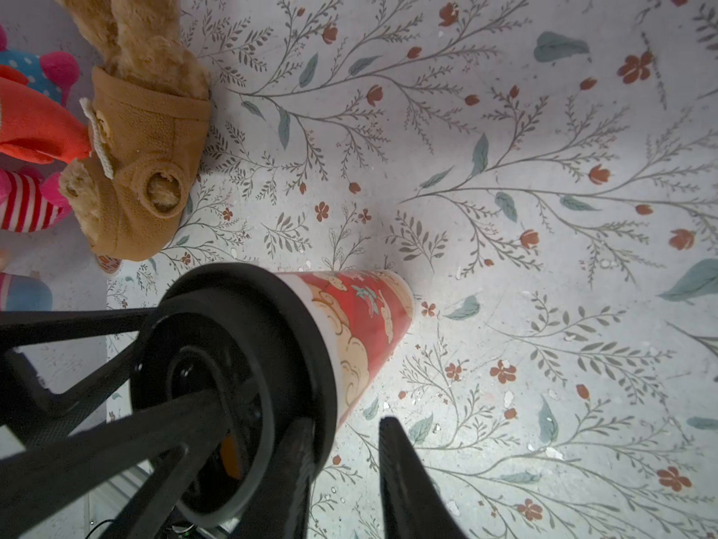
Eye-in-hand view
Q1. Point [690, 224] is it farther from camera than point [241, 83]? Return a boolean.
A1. false

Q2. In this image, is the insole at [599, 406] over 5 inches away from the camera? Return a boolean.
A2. I don't see the insole anywhere in the frame.

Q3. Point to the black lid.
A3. [291, 317]

